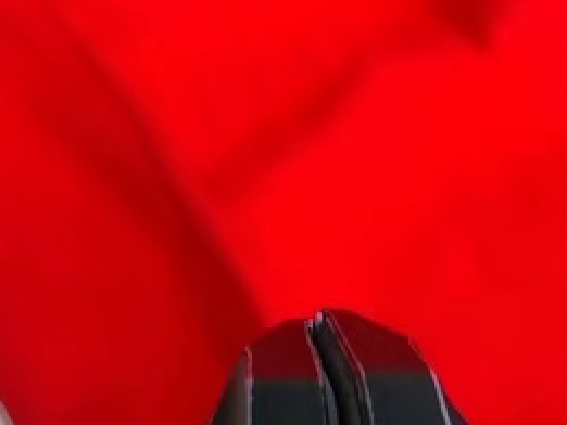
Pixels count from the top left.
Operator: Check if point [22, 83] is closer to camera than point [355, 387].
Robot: nope
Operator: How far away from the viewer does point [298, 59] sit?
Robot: 8.1 inches
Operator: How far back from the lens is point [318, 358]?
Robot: 3.1 inches
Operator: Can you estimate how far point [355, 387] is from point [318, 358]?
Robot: 0.3 inches
